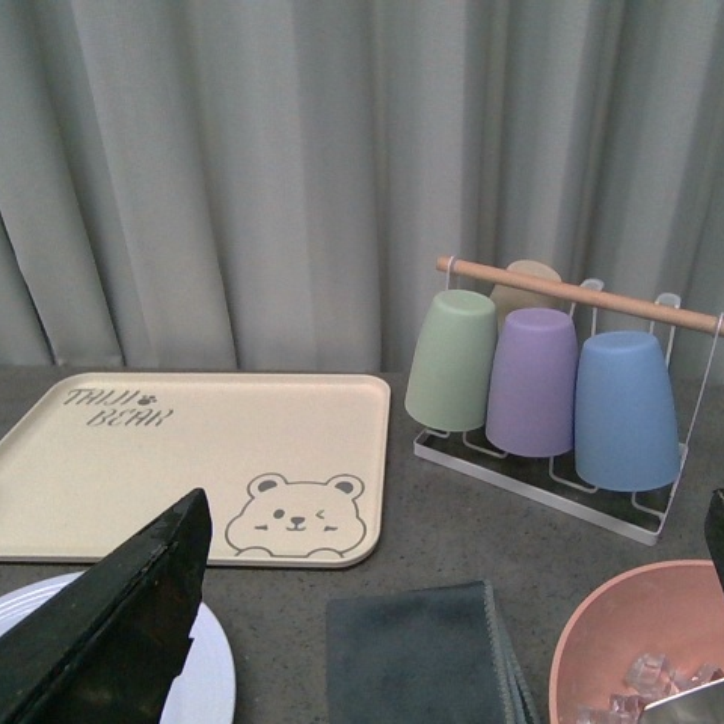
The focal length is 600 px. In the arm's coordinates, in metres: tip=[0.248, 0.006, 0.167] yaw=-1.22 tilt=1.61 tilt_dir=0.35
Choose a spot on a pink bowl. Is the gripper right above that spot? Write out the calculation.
Pink bowl: at (659, 607)
Going straight down, the gripper lands: below the picture
Error right in the picture: about 0.135 m
Error up in the picture: about 0.160 m
Picture right, in the arm's axes = (cos(yaw), sin(yaw)) = (cos(-1.22), sin(-1.22)) = (0.344, -0.939)
Picture up, in the arm's axes = (-sin(yaw), cos(yaw)) = (0.939, 0.344)
Move = error right * picture right + error up * picture up = 0.135 * (0.344, -0.939) + 0.160 * (0.939, 0.344) = (0.197, -0.072) m
New position = tip + move = (0.248, 0.006) + (0.197, -0.072) = (0.445, -0.066) m
Length of the move = sqrt(0.197^2 + (-0.072)^2) = 0.210 m
Lined up (within 0.02 m)? 0.210 >= 0.02, so no
